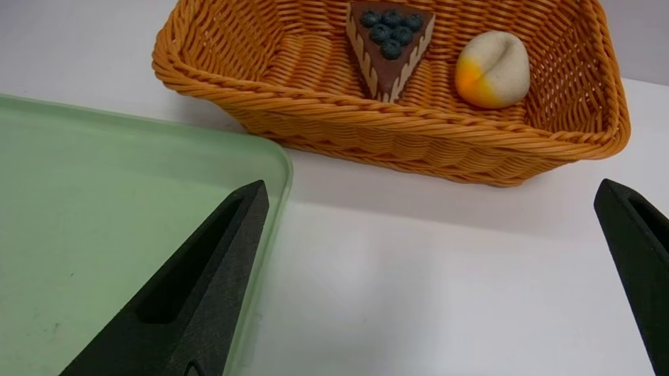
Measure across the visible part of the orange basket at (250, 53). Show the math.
True size ≈ 28.7 cm
Edges: (160, 79), (619, 79)
Apparent size = 619 - 160 = 459 px
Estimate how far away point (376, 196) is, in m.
0.320
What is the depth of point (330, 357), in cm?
25.4
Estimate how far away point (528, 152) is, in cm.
25.3
